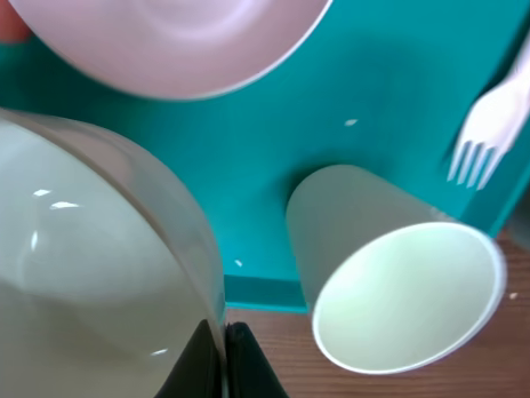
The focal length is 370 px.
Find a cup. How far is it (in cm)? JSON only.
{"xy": [403, 272], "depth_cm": 18.6}
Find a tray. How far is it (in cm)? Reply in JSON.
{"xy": [363, 102], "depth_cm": 19.2}
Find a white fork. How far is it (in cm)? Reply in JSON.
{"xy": [500, 110], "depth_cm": 19.3}
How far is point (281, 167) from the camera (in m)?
0.204
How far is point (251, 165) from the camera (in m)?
0.202
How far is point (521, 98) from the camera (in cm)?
18.8
